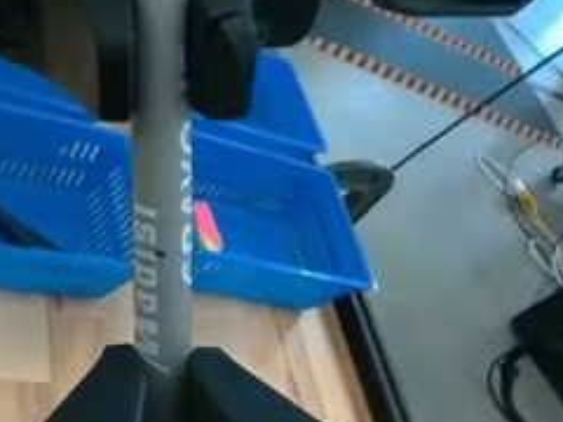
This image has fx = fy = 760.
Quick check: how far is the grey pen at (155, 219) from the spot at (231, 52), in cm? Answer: 2.3 centimeters.
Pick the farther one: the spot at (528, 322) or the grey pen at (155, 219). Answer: The spot at (528, 322).
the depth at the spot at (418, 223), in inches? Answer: 103.1 inches.
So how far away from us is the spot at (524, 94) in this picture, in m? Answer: 3.938 meters.
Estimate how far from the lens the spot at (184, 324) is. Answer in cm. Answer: 10.0 centimeters.
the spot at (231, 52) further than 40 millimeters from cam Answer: Yes.
